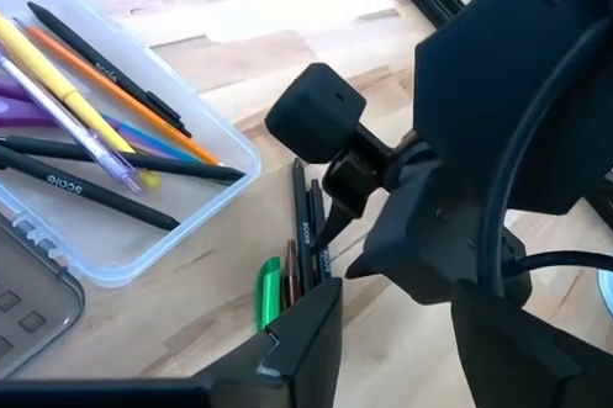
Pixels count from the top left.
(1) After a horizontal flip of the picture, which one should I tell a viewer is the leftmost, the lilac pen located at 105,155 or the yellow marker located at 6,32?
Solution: The lilac pen
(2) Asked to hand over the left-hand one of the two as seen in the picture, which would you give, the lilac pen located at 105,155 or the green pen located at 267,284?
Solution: The lilac pen
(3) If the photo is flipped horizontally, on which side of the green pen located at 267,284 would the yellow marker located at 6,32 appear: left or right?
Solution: Right
